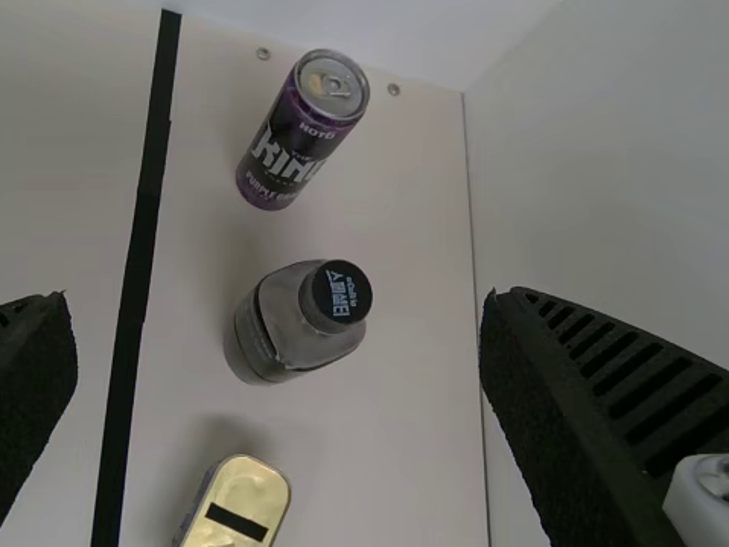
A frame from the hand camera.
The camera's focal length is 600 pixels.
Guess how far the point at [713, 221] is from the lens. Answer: Around 0.381 m.
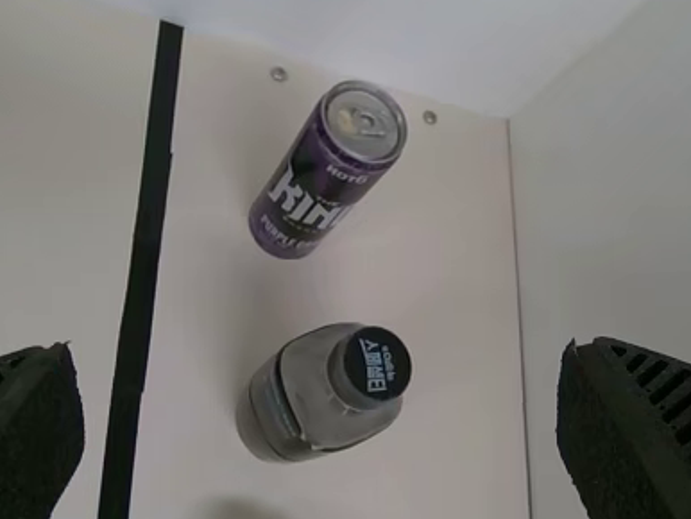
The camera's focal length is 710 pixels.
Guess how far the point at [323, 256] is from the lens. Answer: Around 0.548 m.
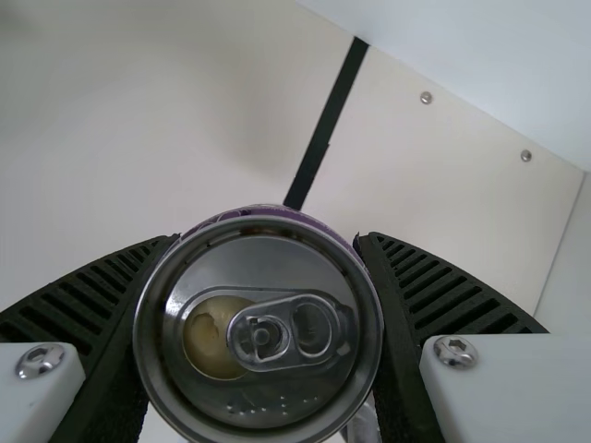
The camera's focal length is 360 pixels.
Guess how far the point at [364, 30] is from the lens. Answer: Around 0.357 m.
